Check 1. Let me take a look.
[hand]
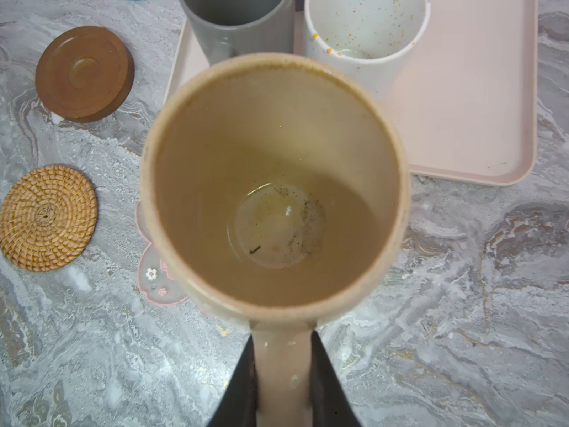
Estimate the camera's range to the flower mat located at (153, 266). Approximately 24.8 cm
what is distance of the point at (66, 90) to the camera Approximately 27.0 cm
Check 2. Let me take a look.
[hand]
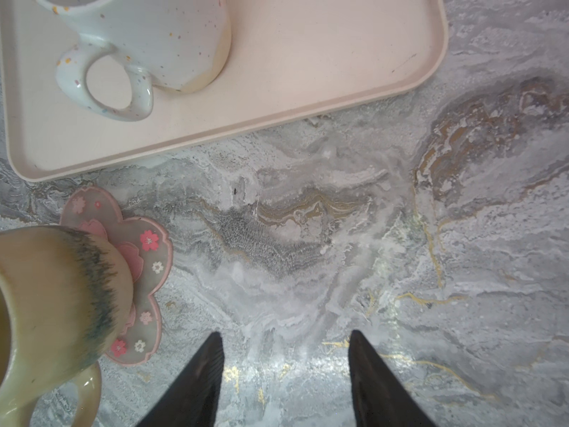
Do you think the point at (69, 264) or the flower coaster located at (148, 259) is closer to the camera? The point at (69, 264)
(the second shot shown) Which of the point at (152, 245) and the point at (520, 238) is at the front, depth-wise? The point at (520, 238)
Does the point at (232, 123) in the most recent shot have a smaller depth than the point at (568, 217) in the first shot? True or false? True
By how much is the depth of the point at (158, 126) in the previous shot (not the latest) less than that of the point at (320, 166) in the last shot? 11.7 cm
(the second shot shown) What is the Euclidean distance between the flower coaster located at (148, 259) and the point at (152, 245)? Approximately 1.2 cm
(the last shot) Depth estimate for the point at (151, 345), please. Approximately 20.9 cm
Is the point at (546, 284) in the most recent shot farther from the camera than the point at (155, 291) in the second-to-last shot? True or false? False
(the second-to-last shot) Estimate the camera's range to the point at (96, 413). Approximately 23.4 cm
